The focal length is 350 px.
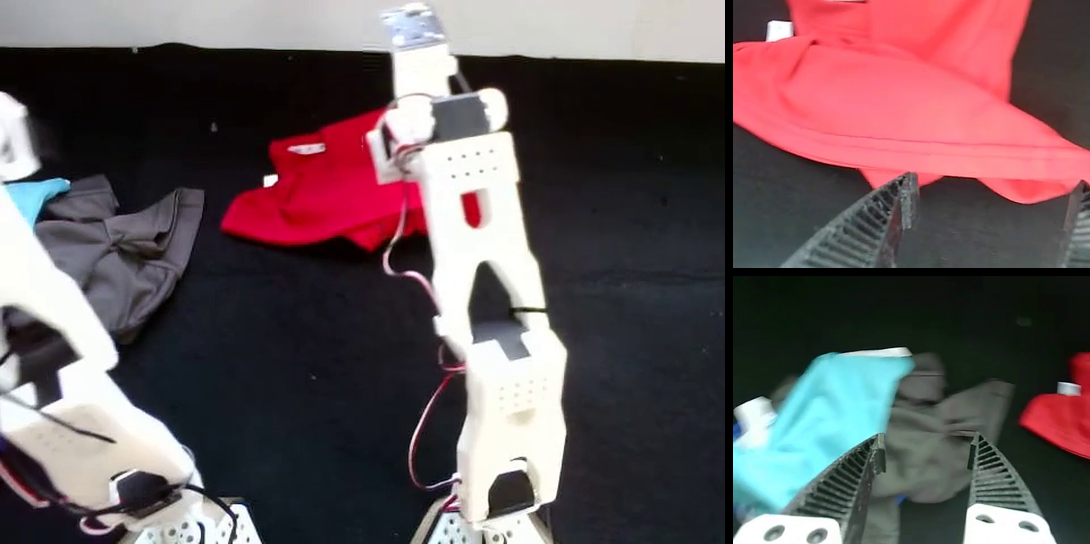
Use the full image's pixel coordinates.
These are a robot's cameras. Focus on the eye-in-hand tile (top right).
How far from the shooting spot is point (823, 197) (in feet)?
0.84

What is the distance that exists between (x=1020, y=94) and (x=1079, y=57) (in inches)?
1.90

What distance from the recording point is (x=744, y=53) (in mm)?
256

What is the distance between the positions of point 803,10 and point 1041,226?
0.23 meters

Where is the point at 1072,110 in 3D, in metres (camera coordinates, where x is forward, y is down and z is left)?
(0.240, -0.016, -0.113)

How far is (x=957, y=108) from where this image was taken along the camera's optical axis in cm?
20.2

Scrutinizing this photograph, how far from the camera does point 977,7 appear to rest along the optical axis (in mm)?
241

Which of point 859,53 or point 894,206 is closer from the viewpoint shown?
point 894,206

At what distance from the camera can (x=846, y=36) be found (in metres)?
0.26

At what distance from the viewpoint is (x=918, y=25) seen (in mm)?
246

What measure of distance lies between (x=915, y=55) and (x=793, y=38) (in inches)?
3.44

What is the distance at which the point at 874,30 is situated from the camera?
0.25 meters

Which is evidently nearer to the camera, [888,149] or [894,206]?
[894,206]

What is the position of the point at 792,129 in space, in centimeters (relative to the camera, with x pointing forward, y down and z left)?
(24.1, -0.3, 8.0)

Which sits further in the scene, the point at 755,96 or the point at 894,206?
the point at 755,96

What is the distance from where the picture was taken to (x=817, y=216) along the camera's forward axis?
25.6cm

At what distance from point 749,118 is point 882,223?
0.607ft
